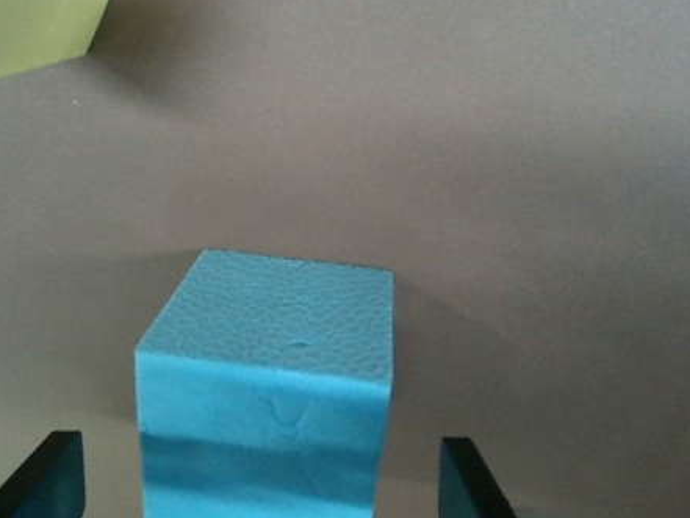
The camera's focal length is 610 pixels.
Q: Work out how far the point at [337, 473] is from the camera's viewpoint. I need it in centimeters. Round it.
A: 14 cm.
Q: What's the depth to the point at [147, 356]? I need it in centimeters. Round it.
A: 13 cm.
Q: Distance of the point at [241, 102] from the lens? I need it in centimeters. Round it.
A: 17 cm.
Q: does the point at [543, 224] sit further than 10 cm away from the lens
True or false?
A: True.
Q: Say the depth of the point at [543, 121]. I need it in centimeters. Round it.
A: 17 cm.
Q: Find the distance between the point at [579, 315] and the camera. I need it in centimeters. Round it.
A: 19 cm.
